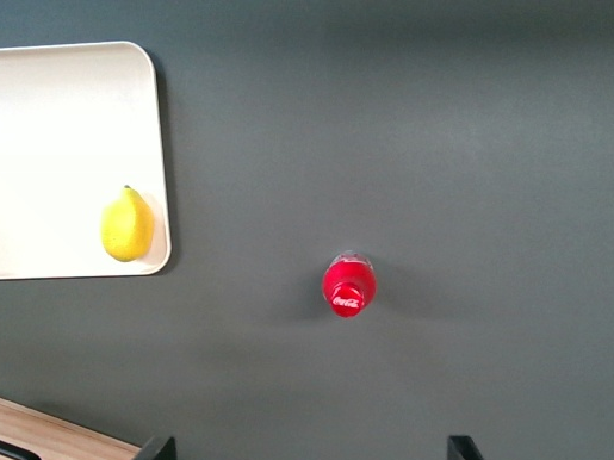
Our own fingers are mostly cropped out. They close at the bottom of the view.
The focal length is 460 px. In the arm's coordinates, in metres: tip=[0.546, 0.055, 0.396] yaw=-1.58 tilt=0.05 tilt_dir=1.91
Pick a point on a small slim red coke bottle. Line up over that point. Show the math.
Small slim red coke bottle: at (349, 277)
Going straight down, the gripper lands at: (338, 307)
Offset right in the image ≈ 0.010 m
Offset up in the image ≈ 0.024 m
Image right, in the arm's axes = (cos(yaw), sin(yaw)) = (cos(-1.58), sin(-1.58)) = (-0.009, -1.000)
Image up, in the arm's axes = (-sin(yaw), cos(yaw)) = (1.000, -0.009)
Move = offset right × image right + offset up × image up = 0.010 × (-0.009, -1.000) + 0.024 × (1.000, -0.009) = (0.024, -0.010) m
Target = tip + move = (0.546, 0.055) + (0.024, -0.010) = (0.570, 0.045) m
Length of the move = √(0.024² + (-0.010)²) = 0.026 m
Lined up already (within 0.02 m)? 0.026 ≥ 0.02, so no
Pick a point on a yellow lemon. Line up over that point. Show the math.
Yellow lemon: at (128, 217)
Going straight down, the gripper lands at: (338, 307)
Offset right in the image ≈ -0.235 m
Offset up in the image ≈ 0.083 m
Image right, in the arm's axes = (cos(yaw), sin(yaw)) = (cos(-1.58), sin(-1.58)) = (-0.009, -1.000)
Image up, in the arm's axes = (-sin(yaw), cos(yaw)) = (1.000, -0.009)
Move = offset right × image right + offset up × image up = -0.235 × (-0.009, -1.000) + 0.083 × (1.000, -0.009) = (0.085, 0.234) m
Target = tip + move = (0.546, 0.055) + (0.085, 0.234) = (0.631, 0.289) m
Length of the move = √(0.085² + 0.234²) = 0.249 m
Lined up already (within 0.02 m)? 0.249 ≥ 0.02, so no
